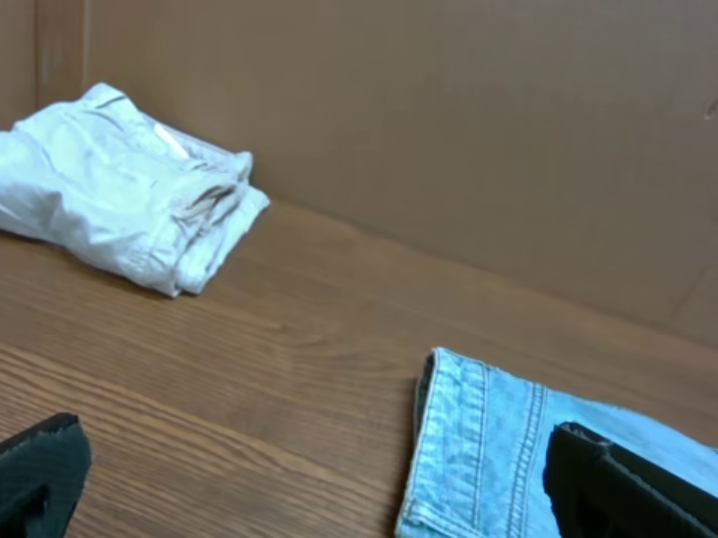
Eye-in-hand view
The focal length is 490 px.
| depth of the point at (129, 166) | 47.5 cm. |
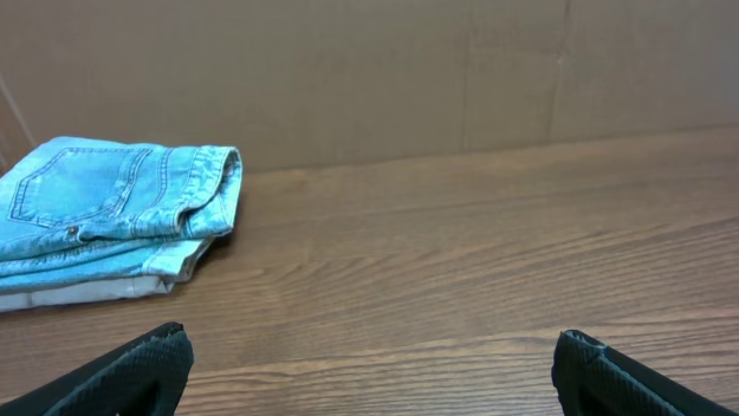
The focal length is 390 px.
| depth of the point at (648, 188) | 48.8 cm. |
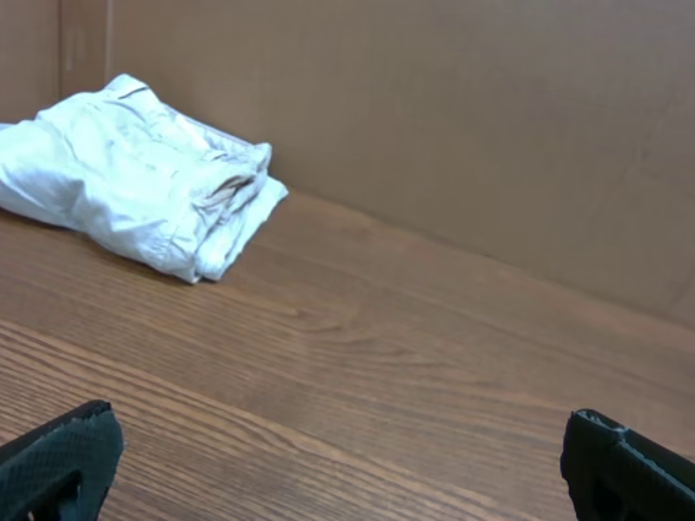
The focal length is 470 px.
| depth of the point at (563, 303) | 57.2 cm. |
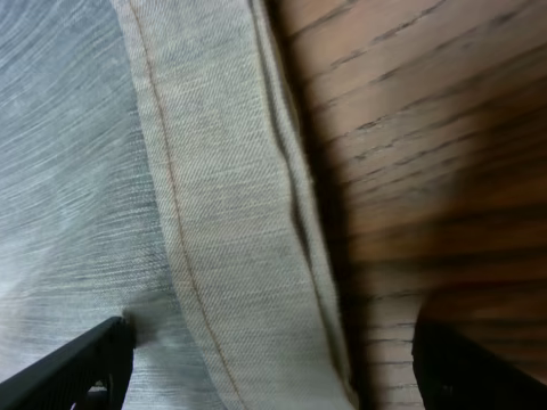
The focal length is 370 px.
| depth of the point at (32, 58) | 12.2 cm. |
